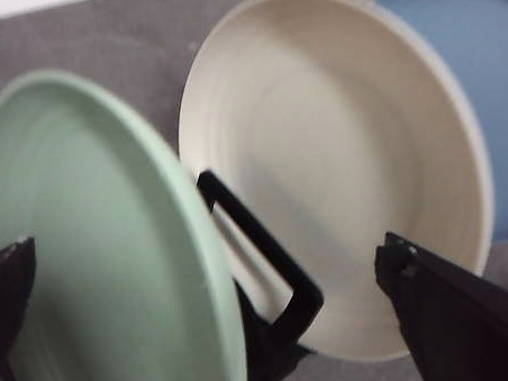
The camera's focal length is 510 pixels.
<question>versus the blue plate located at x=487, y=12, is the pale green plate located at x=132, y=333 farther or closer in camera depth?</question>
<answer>closer</answer>
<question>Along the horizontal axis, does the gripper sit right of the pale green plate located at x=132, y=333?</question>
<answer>yes</answer>
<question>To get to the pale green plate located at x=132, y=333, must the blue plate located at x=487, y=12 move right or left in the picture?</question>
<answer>left</answer>
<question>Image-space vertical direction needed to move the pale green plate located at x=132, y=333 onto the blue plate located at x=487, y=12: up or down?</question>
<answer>up</answer>
